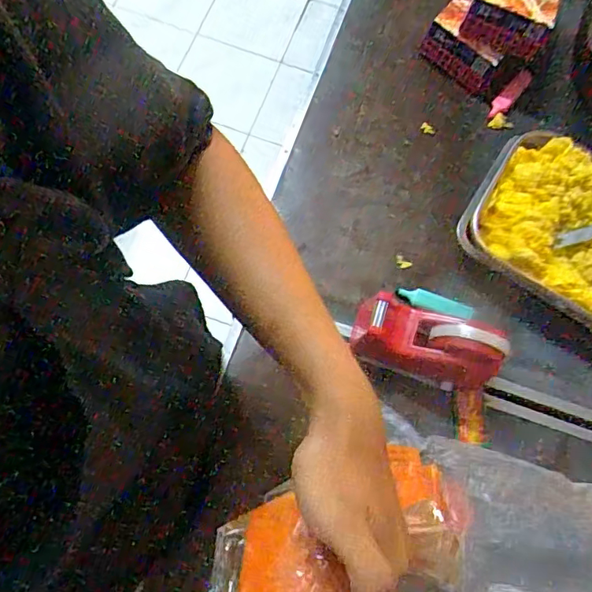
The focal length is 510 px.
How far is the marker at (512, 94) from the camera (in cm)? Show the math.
Edges: (530, 72), (488, 119)
Real span parallel to the image plane ~ 9.0 cm
Span in pixels = sqrt((530 - 488)**2 + (119 - 72)**2) = 63 px
Distance from the camera = focal length * real span / span in pixels = 510 * 9.0 / 63 = 72.9 cm
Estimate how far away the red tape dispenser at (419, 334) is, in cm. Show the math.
Edges: (354, 319), (502, 363)
Real span parallel to the image plane ~ 17.6 cm
Span in pixels = sqrt((502 - 354)**2 + (363 - 319)**2) = 154 px
Distance from the camera = focal length * real span / span in pixels = 510 * 17.6 / 154 = 58.3 cm
